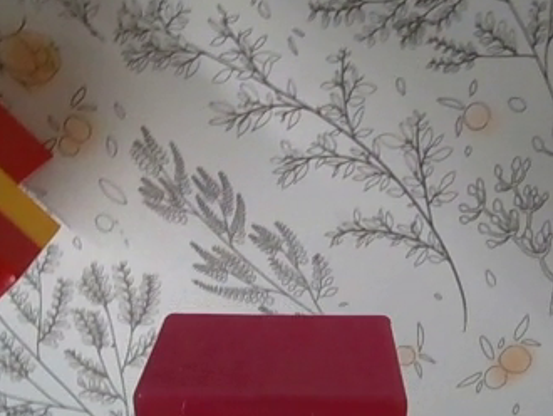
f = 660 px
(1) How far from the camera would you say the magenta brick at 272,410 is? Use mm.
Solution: In this image, the depth of the magenta brick at 272,410 is roughly 74 millimetres.
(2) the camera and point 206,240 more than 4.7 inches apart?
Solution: yes
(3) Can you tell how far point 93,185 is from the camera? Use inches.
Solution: Point 93,185 lies at roughly 8.5 inches from the camera.
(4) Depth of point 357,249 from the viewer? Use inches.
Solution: The estimated depth of point 357,249 from the camera is 9.0 inches.
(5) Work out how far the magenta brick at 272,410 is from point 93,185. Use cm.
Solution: Between the magenta brick at 272,410 and point 93,185, the distance is 15.6 centimetres.
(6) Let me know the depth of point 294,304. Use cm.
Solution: From the viewpoint of this photo, point 294,304 is 23.2 centimetres away.
